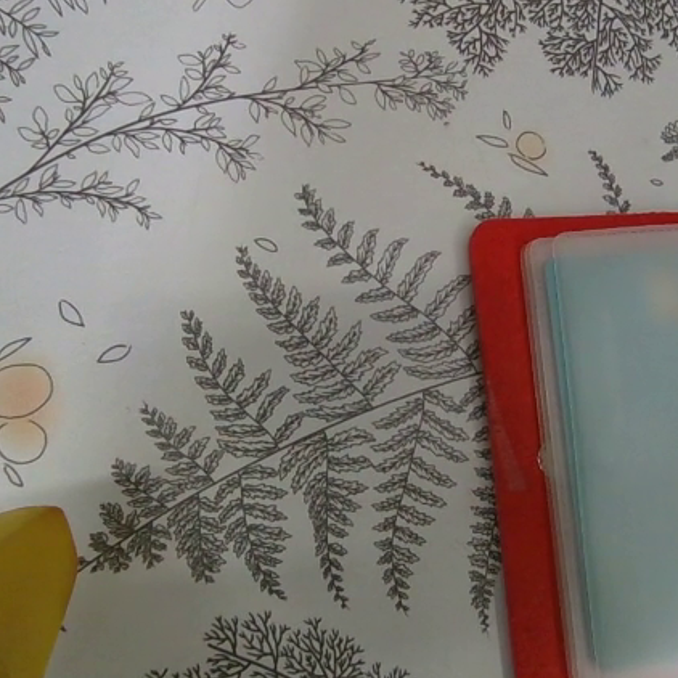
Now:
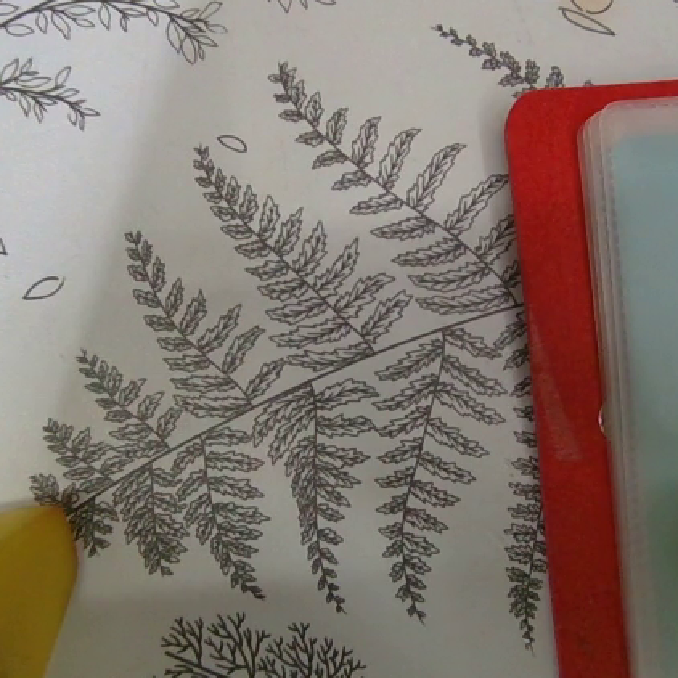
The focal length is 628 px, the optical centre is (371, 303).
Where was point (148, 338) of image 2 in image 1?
[198, 394]
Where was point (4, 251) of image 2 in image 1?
[81, 323]
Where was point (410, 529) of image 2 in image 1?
[398, 542]
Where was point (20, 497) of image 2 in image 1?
[85, 520]
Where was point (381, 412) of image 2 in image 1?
[377, 453]
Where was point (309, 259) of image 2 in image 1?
[324, 335]
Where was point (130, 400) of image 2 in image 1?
[183, 444]
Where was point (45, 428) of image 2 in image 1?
[113, 466]
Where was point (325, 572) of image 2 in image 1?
[333, 577]
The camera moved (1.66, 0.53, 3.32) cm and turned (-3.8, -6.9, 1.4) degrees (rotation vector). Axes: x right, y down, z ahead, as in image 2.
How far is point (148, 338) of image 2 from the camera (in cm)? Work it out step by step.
Match in image 1: (198, 394)
Lens distortion: small
Without the rotation = (198, 394) rotated by (3.8, 6.9, -1.4) degrees = (280, 353)
Disparity in x = 280 - 148 = 132 px
Pixels from centre = 280 - 371 = -91 px
Depth = (focal length * move right - pixels from centre * move ahead) / disparity = (628 * 1.66 - (-91) * 3.32) / 132 = (1042.48 - (-302.12)) / 132 = 1344.6 / 132 = 10.2 cm
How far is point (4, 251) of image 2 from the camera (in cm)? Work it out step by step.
Match in image 1: (81, 323)
Lens distortion: small
Without the rotation = (81, 323) rotated by (3.8, 6.9, -1.4) degrees = (168, 287)
Disparity in x = 168 - 4 = 164 px
Pixels from centre = 168 - 371 = -203 px
Depth = (focal length * move right - pixels from centre * move ahead) / disparity = (628 * 1.66 - (-203) * 3.32) / 164 = (1042.48 - (-673.96)) / 164 = 1716.44 / 164 = 10.5 cm
